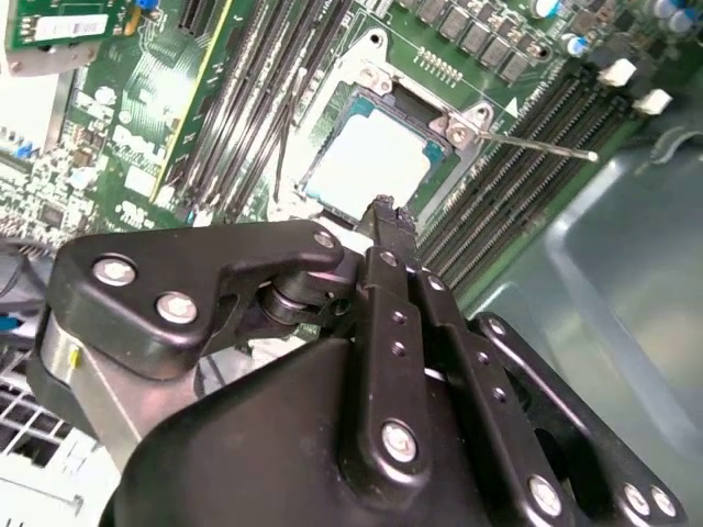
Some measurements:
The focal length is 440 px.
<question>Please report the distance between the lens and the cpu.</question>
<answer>Somewhere near 197 millimetres.</answer>
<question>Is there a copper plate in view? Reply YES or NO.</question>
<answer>NO</answer>
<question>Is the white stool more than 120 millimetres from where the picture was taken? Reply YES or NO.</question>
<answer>I don't see any white stool in this image.</answer>
